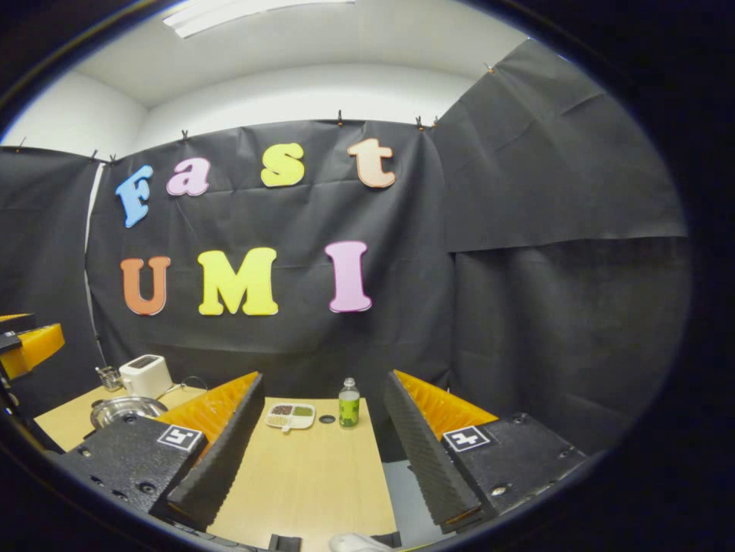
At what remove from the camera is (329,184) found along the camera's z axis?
1041 millimetres

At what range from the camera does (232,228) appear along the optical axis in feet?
3.092

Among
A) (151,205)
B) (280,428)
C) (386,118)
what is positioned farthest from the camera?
(386,118)

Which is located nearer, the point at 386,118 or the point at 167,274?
the point at 167,274

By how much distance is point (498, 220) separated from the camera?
29.20 inches

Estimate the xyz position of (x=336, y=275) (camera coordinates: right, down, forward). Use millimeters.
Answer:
(-127, -2, 1012)

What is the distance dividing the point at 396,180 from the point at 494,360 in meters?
0.945

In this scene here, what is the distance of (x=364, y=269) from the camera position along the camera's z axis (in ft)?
3.358

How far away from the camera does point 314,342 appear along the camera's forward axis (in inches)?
38.54

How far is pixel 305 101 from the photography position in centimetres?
109.7

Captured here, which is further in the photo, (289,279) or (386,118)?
(386,118)

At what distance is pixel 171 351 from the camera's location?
0.823 m

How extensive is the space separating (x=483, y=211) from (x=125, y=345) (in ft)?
5.778

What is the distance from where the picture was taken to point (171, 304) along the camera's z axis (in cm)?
84.8

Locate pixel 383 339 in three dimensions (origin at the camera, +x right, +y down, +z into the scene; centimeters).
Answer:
(7.4, 30.5, 102.9)

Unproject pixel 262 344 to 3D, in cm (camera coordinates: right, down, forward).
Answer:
(-43.0, 32.9, 93.2)

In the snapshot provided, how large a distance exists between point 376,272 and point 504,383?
0.706 metres

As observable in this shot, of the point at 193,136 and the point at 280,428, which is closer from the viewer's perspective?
the point at 280,428

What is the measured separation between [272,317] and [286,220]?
0.479m

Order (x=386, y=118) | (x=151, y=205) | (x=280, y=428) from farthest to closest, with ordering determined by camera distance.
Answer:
(x=386, y=118) > (x=151, y=205) > (x=280, y=428)

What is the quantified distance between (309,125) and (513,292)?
4.121 feet

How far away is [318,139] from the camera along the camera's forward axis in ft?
3.461

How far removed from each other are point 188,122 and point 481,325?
201.3cm
